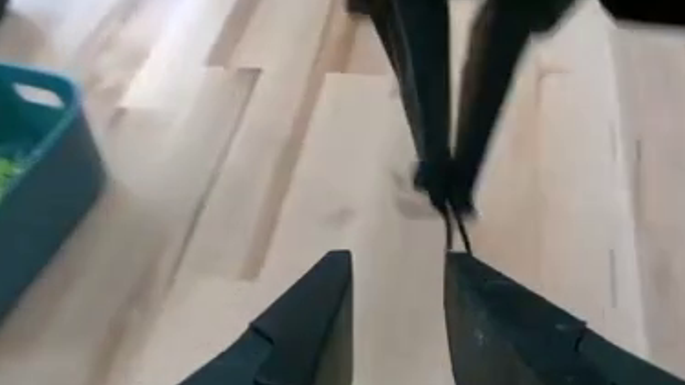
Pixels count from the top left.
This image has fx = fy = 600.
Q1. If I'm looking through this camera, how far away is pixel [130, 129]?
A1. ~36.8 cm.

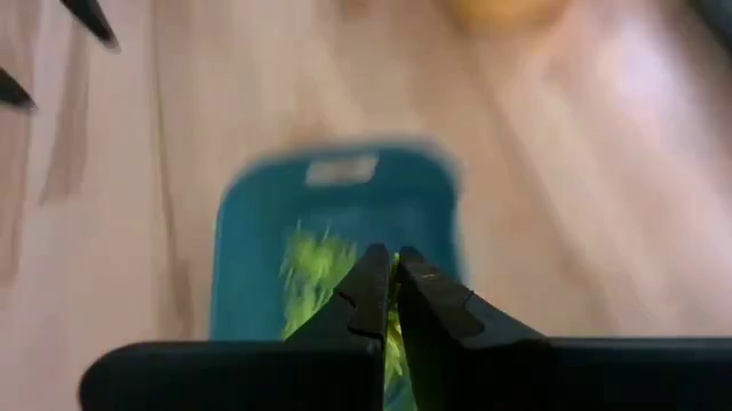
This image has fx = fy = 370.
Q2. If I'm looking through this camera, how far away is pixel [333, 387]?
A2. ~3.7 cm.

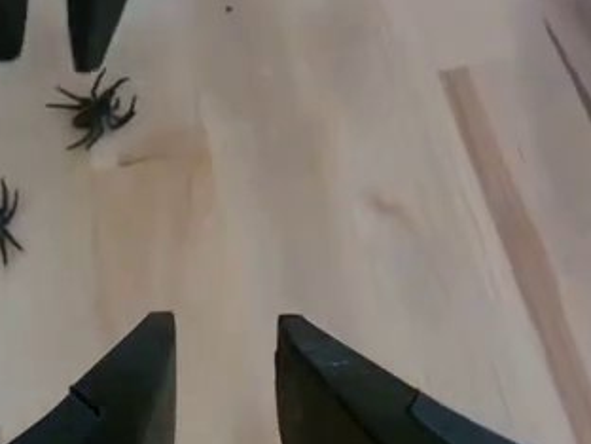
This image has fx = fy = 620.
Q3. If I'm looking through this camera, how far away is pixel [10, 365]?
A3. ~18.9 cm.

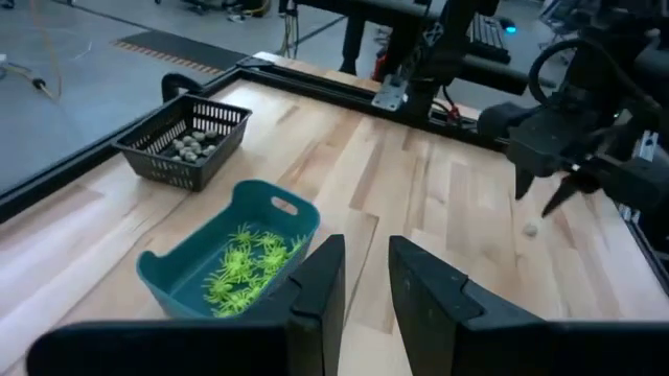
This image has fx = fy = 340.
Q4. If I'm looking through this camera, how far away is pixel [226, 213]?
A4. ~35.4 cm.

